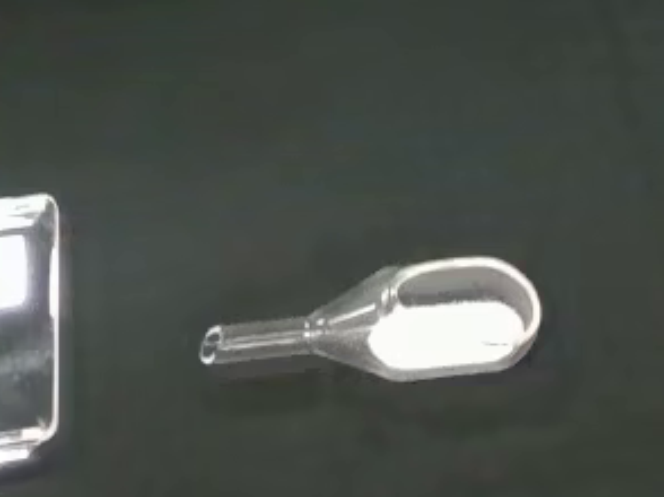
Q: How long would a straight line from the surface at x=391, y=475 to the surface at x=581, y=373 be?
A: About 2.6 inches
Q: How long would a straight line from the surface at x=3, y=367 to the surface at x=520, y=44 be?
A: About 8.5 inches
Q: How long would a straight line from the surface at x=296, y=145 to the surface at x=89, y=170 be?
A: About 3.0 inches
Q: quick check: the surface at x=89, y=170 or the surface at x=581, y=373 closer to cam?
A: The surface at x=581, y=373
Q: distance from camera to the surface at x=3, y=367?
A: About 18.1 inches
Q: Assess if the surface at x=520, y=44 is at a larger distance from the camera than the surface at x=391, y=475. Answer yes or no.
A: Yes
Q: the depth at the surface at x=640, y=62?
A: About 19.4 inches
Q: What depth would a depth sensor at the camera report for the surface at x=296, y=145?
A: About 19.5 inches
